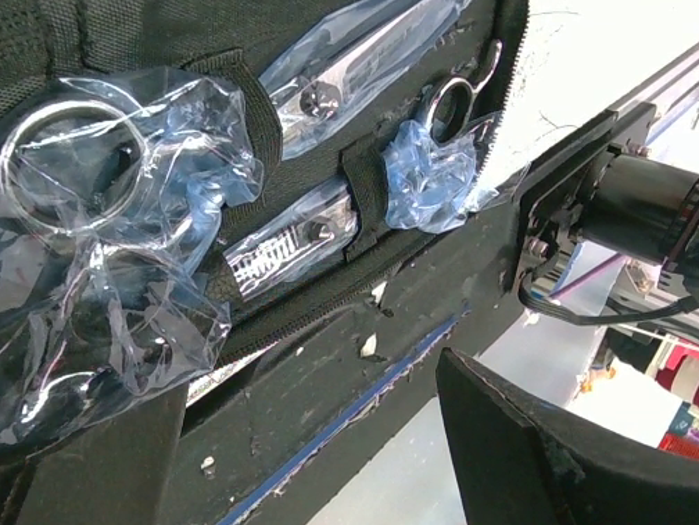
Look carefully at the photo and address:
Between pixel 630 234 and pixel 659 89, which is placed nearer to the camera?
pixel 630 234

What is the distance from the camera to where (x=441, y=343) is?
0.309 meters

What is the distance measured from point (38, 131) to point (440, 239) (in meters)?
0.191

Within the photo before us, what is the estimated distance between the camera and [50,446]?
2.95 inches

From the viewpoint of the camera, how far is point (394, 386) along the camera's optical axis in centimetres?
28.1

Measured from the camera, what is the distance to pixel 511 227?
32.3 centimetres

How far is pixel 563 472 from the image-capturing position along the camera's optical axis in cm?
7.7

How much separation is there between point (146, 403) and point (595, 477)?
8.8cm

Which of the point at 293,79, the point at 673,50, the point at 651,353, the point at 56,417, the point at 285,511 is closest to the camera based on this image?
the point at 56,417

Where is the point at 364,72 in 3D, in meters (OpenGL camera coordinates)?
(0.004, 0.056, -0.166)

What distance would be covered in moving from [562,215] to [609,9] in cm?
11.9

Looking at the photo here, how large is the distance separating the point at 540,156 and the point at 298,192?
0.683 ft

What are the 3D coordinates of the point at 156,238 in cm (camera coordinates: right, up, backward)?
(-4.3, 0.5, -11.8)

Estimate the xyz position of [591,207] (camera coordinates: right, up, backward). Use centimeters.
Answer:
(15.9, 3.6, -36.9)

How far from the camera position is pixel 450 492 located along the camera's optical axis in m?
0.493

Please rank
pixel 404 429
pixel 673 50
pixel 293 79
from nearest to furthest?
1. pixel 293 79
2. pixel 404 429
3. pixel 673 50

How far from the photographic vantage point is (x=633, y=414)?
273.6cm

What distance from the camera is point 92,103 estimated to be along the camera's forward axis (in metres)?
0.102

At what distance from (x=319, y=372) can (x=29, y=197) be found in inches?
5.69

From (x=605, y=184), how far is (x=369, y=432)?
8.84 inches

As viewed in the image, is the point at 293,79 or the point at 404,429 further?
the point at 404,429

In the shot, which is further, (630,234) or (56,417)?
(630,234)

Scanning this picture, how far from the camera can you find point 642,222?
350 millimetres
